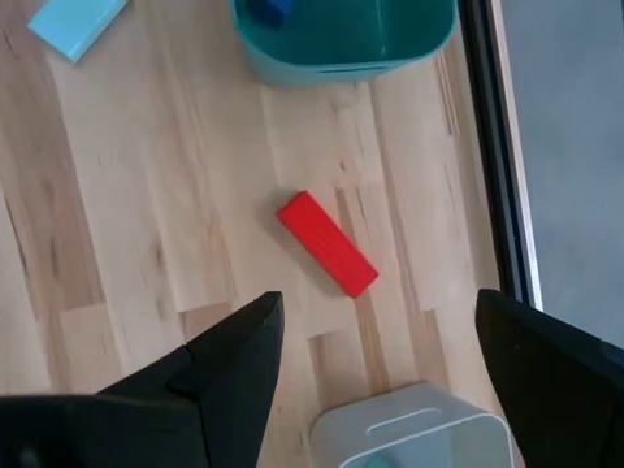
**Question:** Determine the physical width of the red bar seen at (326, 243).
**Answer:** About 3.0 cm.

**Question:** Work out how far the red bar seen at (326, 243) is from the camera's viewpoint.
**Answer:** About 32.6 cm.

